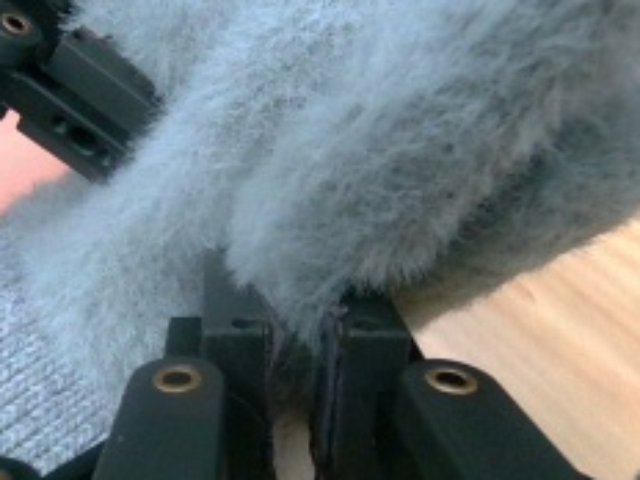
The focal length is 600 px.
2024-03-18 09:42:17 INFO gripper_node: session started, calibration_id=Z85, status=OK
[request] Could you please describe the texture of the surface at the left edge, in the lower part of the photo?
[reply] Ribbed, knit-like texture
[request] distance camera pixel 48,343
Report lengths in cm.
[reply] about 10.4 cm
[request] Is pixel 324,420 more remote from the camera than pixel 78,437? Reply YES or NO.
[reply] NO
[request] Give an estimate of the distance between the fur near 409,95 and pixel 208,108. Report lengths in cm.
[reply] about 3.0 cm
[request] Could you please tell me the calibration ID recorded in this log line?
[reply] Z85
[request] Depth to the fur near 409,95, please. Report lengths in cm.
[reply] about 7.9 cm
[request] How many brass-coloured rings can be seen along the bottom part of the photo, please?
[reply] Two
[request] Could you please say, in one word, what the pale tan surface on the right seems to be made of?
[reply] Wood
